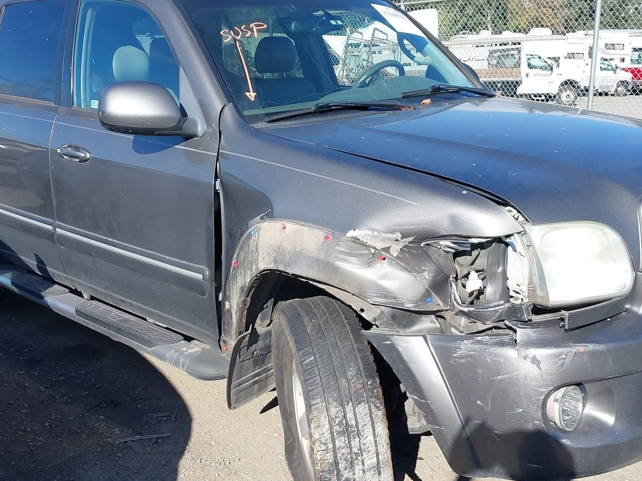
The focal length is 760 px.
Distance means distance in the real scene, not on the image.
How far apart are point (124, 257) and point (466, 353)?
1.85 m

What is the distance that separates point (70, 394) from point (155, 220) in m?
1.27

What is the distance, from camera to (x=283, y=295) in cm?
301

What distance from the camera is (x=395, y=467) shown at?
3.19m

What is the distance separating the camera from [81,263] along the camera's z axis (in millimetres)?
3834

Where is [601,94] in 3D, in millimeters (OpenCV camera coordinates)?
(7772, -4041, 20960)

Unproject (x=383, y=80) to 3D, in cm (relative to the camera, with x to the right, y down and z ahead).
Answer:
(29, -75, 355)

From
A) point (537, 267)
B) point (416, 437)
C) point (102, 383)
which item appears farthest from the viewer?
point (102, 383)

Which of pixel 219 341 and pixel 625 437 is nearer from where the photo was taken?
pixel 625 437

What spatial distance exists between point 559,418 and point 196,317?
1.59 meters

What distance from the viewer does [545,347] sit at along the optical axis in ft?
7.20

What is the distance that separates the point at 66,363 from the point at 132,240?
1323mm

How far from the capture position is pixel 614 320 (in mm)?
2304

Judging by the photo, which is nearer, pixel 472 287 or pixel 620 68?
pixel 472 287

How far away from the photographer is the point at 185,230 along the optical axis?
3146mm

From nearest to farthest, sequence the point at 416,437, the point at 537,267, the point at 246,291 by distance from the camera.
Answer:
1. the point at 537,267
2. the point at 246,291
3. the point at 416,437

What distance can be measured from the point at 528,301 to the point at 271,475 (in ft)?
4.90

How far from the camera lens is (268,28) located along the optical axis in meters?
3.42

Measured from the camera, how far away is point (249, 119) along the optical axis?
3017mm

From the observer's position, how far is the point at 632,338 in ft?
7.36

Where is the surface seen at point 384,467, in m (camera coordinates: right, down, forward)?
(0.22, 0.78, 2.61)

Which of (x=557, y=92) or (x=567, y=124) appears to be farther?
(x=557, y=92)

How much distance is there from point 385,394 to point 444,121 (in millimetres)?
1102
